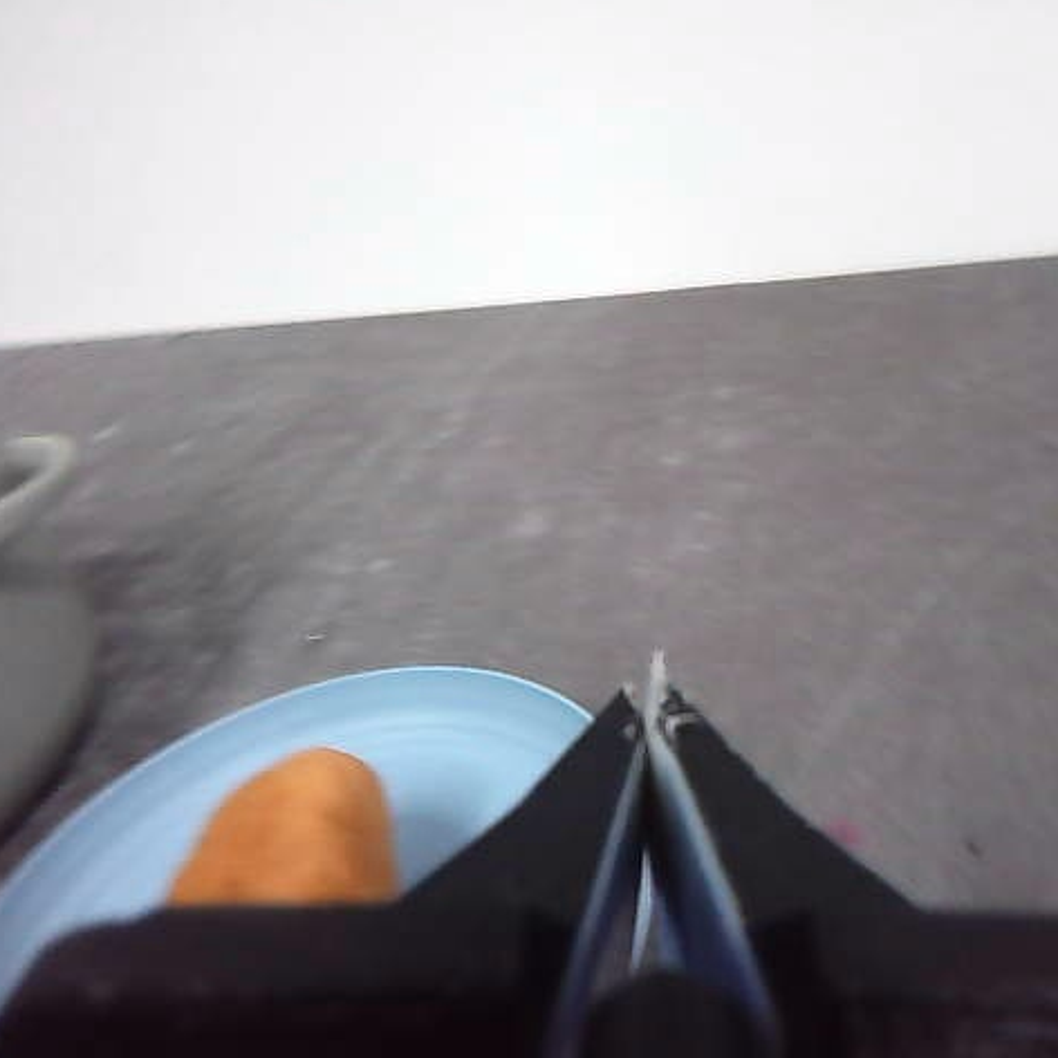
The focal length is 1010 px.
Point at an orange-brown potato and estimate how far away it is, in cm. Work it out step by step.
Position in the image: (301, 834)
Opposite edges: (205, 830), (390, 824)
Apparent size = sqrt((390 - 205)**2 + (830 - 824)**2) = 185 px
True size ~ 4.9 cm
Distance = focal length * true size / apparent size = 1010 * 4.9 / 185 = 26.8 cm
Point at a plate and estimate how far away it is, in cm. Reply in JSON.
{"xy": [456, 738], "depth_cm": 36.2}
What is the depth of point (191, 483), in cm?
59.8
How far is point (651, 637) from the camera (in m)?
0.41
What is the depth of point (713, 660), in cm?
39.1
